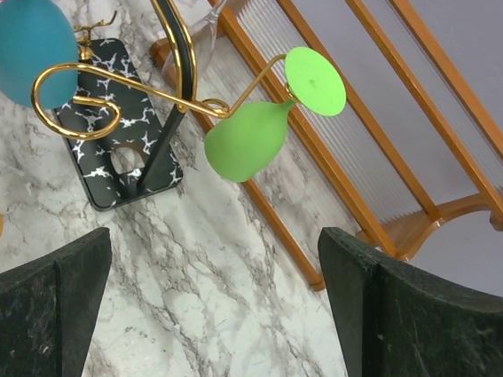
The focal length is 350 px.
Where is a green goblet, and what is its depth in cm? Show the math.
Pixel: (246, 140)
Opposite edges: (220, 175), (332, 64)
Span in pixels = √((332 − 220)² + (175 − 64)²) = 158 px
Physical span ≈ 18.1 cm
Depth = focal length × physical span ÷ span in pixels = 350 × 18.1 ÷ 158 = 40.1 cm
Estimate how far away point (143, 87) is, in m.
0.242
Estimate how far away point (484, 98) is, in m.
0.487
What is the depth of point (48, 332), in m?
0.095
